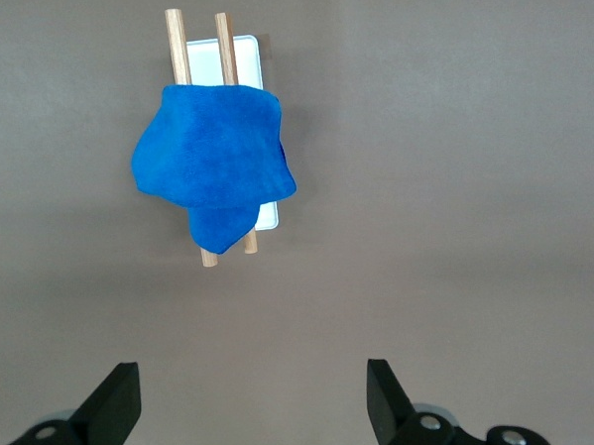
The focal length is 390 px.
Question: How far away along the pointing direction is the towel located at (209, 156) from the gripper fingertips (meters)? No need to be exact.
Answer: 0.20m

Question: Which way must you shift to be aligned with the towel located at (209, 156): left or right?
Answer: Left

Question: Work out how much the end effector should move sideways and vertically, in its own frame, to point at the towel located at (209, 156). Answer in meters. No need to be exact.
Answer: Left by 0.06m, up by 0.11m

